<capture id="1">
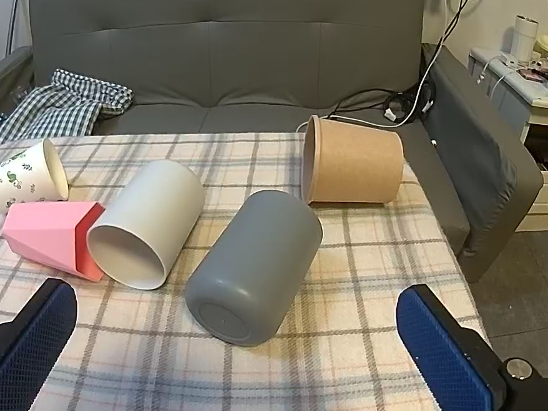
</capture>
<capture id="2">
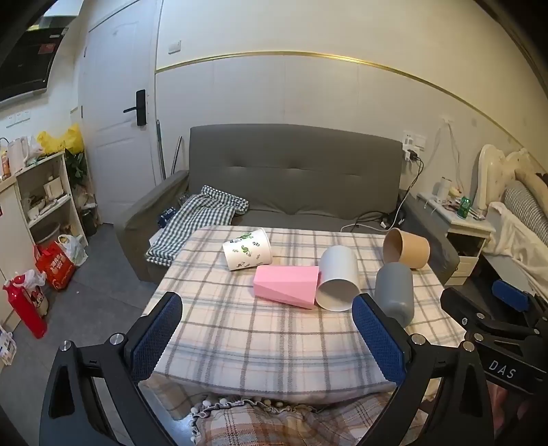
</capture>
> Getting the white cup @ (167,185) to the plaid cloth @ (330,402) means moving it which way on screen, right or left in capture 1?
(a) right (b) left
(a)
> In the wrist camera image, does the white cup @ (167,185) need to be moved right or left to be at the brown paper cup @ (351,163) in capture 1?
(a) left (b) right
(b)
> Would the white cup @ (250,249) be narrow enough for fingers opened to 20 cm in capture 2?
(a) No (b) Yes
(b)
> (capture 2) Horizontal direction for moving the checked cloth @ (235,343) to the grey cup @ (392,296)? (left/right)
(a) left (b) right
(b)
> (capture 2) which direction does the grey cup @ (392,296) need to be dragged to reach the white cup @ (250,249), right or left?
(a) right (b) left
(b)
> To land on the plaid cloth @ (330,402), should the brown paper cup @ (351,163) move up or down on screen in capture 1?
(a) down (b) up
(a)
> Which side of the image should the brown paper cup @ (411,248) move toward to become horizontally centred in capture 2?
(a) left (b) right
(a)
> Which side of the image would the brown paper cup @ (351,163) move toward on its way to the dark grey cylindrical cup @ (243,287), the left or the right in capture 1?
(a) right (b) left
(b)
